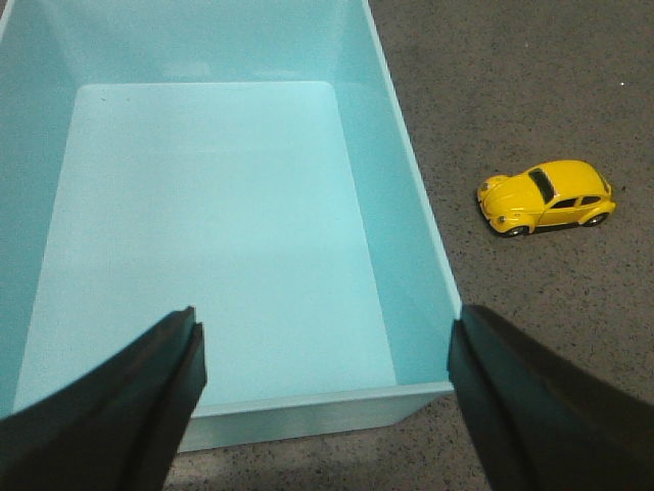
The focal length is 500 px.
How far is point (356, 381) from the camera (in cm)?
30.4
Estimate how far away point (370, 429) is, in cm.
29.0
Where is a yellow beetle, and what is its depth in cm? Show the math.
Position in the image: (562, 191)
Endpoints: (480, 205), (611, 188)
Size in the image = sqrt((611 - 480)^2 + (205 - 188)^2) = 132 px
Physical size: about 9.4 cm
Distance = focal length * physical size / size in the image = 500 * 9.4 / 132 = 35.6 cm
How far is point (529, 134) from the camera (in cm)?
44.2
